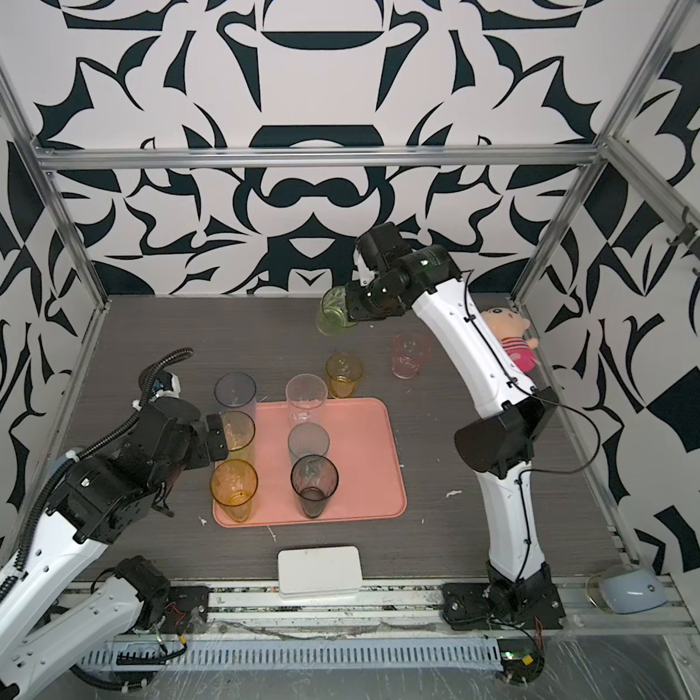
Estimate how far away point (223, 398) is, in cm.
88.5
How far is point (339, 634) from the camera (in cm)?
73.4
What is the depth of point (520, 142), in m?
0.961
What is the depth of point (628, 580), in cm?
71.6
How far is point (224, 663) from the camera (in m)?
0.707
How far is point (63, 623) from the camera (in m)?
0.552
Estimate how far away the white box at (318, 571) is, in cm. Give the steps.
Physical size ≈ 14.7 cm
Opposite edges: (275, 571), (362, 571)
Size in pixels = 362 − 275 = 87 px
Focal length ≈ 440 px
Depth = focal length × physical size ÷ size in pixels = 440 × 14.7 ÷ 87 = 74.3 cm
